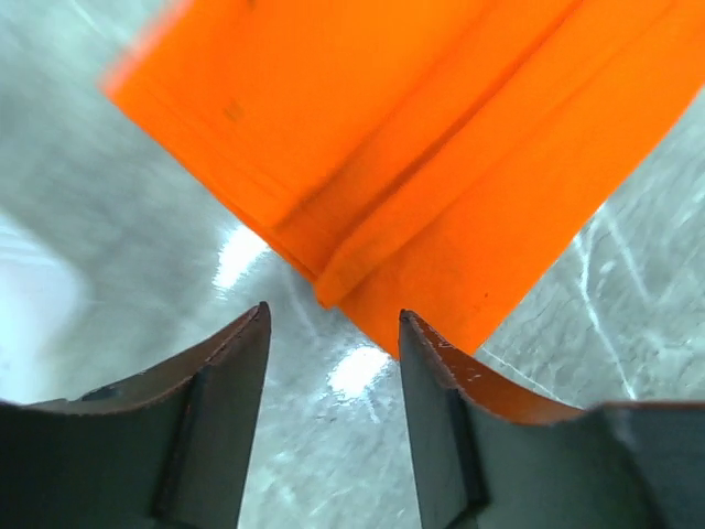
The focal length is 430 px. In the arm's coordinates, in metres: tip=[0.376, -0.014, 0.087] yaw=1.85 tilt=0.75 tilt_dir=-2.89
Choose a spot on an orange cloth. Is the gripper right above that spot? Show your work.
Orange cloth: pixel (420, 149)
Where the gripper would land: (336, 286)
Error right in the picture ~ 0.040 m
Error up in the picture ~ 0.068 m
Picture right, in the arm's axes = (cos(yaw), sin(yaw)) = (cos(1.85), sin(1.85)) = (-0.276, 0.961)
Picture up, in the arm's axes = (-sin(yaw), cos(yaw)) = (-0.961, -0.276)
Move = error right * picture right + error up * picture up = 0.040 * (-0.276, 0.961) + 0.068 * (-0.961, -0.276) = (-0.076, 0.020) m
Goal = tip + move = (0.376, -0.014) + (-0.076, 0.020) = (0.300, 0.006) m
Distance to move = sqrt((-0.076)**2 + 0.020**2) = 0.079 m
Lined up (within 0.02 m)? 0.079 >= 0.02, so no
